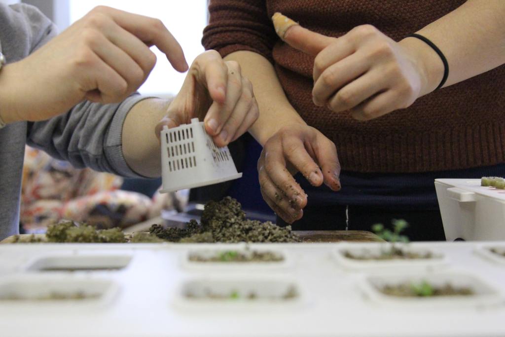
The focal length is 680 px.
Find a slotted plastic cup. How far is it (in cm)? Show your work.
Location: (193, 159)
Endpoints: (161, 145), (239, 176)
Size in the image = √((239 - 161)² + (176 - 145)²) = 84 px
Physical size ≈ 7.7 cm
Depth = focal length × physical size / size in the image = 680 × 7.7 / 84 = 62.3 cm
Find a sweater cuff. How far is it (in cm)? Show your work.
Location: (117, 138)
Endpoints: (116, 173), (126, 98)
Size in the image = √((126 - 116)² + (173 - 98)²) = 76 px
Physical size ≈ 9.2 cm
Depth = focal length × physical size / size in the image = 680 × 9.2 / 76 = 82.3 cm
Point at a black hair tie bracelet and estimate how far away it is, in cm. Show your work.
Location: (439, 55)
Endpoints: (418, 34), (446, 80)
Size in the image = √((446 - 418)² + (80 - 34)²) = 54 px
Physical size ≈ 5.0 cm
Depth = focal length × physical size / size in the image = 680 × 5.0 / 54 = 63.0 cm
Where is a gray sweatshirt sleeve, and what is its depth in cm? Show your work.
Location: (87, 136)
Endpoints: (27, 137), (121, 135)
Size in the image = √((121 - 27)² + (137 - 135)²) = 94 px
Physical size ≈ 11.7 cm
Depth = focal length × physical size / size in the image = 680 × 11.7 / 94 = 84.6 cm
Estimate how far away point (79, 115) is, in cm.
84.0
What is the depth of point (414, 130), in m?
0.74
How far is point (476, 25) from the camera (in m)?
0.63
